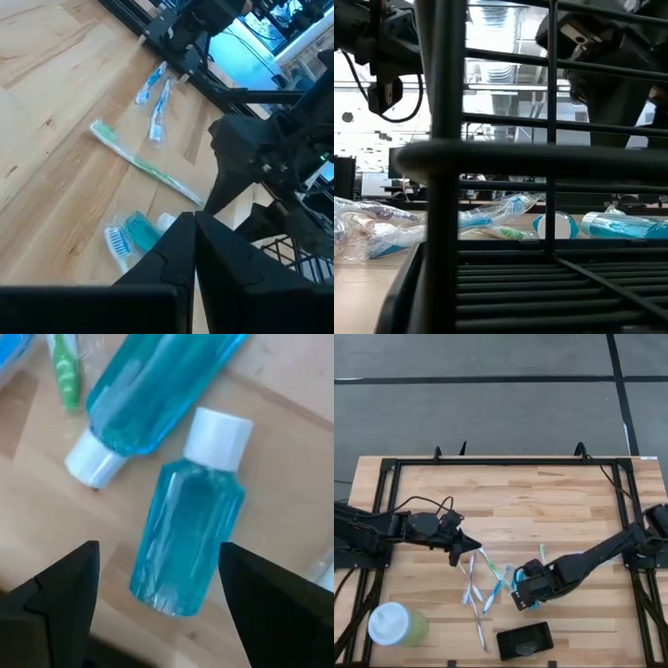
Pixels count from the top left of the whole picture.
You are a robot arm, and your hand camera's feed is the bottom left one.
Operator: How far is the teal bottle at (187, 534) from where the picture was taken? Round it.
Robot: 12 centimetres
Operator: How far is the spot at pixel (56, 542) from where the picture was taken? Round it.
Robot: 17 centimetres
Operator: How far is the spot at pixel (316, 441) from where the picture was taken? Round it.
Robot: 13 centimetres
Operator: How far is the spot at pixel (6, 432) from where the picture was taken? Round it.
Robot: 15 centimetres
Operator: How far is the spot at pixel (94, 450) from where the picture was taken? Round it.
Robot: 13 centimetres
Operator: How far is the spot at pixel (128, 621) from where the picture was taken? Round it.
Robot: 17 centimetres
